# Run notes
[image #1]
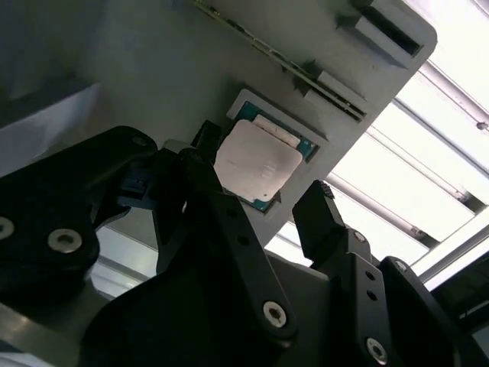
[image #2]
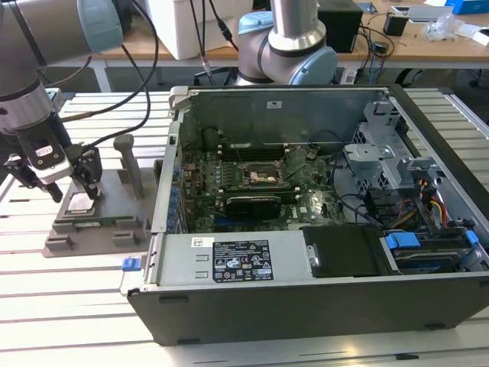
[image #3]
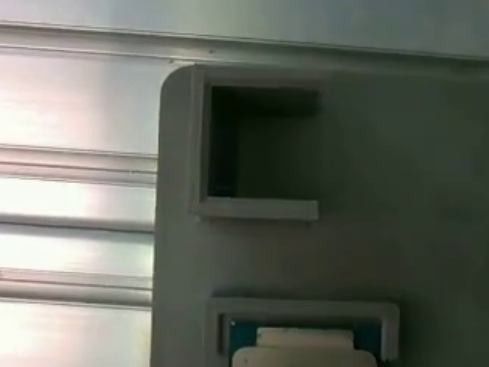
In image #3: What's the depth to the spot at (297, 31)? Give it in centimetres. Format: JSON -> {"result_cm": 19.6}
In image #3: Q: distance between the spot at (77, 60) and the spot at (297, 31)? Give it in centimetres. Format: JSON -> {"result_cm": 7.2}
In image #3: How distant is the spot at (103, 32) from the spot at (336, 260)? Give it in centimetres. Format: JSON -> {"result_cm": 10.4}
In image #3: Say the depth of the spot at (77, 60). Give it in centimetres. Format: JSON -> {"result_cm": 19.7}
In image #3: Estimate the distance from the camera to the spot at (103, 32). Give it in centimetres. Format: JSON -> {"result_cm": 19.8}
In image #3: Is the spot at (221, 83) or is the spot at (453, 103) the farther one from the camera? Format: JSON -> {"result": "spot at (453, 103)"}
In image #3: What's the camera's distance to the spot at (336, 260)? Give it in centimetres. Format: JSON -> {"result_cm": 18.5}
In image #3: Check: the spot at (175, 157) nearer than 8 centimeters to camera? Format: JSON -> {"result": false}
